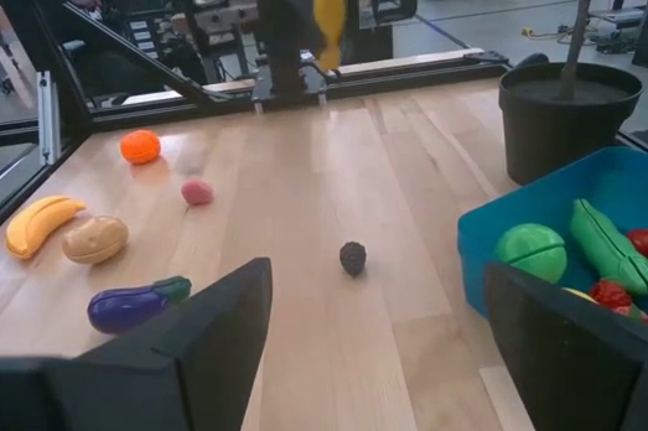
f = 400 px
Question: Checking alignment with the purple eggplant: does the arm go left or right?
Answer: Left, no doubt.

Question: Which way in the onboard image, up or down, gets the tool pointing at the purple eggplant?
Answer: It has to go down to point at the purple eggplant.

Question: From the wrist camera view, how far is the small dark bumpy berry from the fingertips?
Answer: I estimate 0.230 m.

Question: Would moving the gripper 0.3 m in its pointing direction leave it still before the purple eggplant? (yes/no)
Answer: no

